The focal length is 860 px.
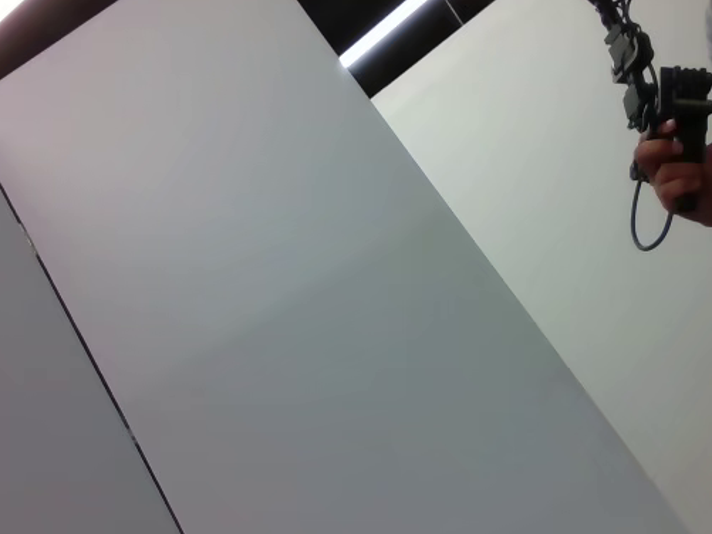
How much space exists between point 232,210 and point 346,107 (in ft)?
0.583

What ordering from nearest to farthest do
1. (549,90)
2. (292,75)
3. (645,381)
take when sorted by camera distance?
1. (292,75)
2. (645,381)
3. (549,90)

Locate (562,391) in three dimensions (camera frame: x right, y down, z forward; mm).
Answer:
(206, 125, 861)

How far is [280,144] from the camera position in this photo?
100.9cm

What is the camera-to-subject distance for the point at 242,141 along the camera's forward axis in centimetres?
102.3

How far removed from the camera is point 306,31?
103.9cm

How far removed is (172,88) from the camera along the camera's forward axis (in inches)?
41.87

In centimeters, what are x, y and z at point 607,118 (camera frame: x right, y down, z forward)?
(86.4, -51.1, 297.5)

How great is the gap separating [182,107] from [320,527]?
0.518 m

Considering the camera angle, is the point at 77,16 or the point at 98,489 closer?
the point at 98,489

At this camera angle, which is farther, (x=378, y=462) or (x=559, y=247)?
(x=559, y=247)

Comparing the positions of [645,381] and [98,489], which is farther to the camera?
[645,381]

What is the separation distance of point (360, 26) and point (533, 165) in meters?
1.892

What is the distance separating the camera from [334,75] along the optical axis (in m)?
1.015

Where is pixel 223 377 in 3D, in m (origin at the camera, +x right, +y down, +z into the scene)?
(-0.146, 0.122, 0.962)

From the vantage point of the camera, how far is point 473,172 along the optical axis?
322.6cm

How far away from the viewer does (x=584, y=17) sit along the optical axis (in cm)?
316.4

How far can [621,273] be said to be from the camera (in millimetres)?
2786

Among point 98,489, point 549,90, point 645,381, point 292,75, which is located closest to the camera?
point 98,489

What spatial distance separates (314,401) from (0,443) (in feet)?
1.004

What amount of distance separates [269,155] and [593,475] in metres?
0.500

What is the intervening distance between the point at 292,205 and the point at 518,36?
2.564 m

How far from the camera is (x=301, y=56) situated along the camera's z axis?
1.032 meters
